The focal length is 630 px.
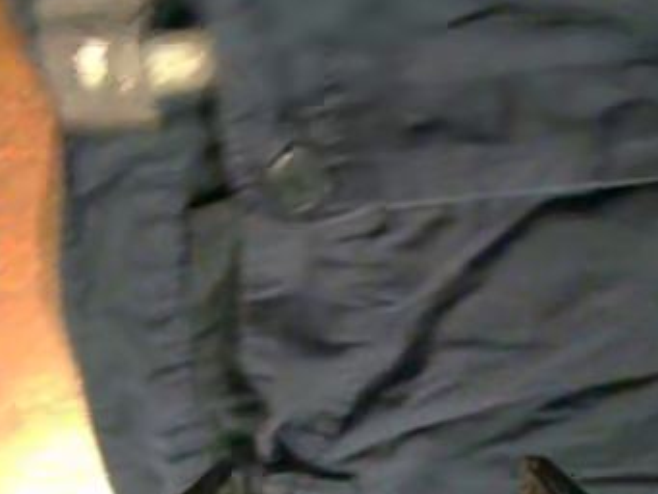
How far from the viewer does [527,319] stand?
0.720 ft

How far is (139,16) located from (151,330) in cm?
10.2

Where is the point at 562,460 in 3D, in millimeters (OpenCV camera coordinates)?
(92, 84, 236)

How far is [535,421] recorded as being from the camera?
231 millimetres

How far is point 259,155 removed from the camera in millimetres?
204

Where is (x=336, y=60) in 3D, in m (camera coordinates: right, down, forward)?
(0.003, -0.057, 0.196)

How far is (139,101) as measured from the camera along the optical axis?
0.201 meters

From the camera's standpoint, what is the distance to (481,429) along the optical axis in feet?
0.762

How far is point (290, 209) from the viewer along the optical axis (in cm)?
20.9

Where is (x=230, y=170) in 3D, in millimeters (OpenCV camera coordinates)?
(-31, -24, 206)

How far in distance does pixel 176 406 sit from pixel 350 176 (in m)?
0.105

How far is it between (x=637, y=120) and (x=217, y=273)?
0.489 feet

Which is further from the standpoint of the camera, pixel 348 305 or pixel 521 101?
pixel 348 305

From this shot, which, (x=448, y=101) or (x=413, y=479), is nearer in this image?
(x=448, y=101)

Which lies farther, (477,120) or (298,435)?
(298,435)

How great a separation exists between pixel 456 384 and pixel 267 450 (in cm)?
7.5

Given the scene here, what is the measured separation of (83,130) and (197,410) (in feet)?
0.339

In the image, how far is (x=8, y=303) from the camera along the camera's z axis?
8.67 inches

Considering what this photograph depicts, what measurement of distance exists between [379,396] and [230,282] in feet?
0.223

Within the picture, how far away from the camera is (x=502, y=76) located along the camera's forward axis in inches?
7.71

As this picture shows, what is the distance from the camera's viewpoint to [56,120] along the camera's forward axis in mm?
203
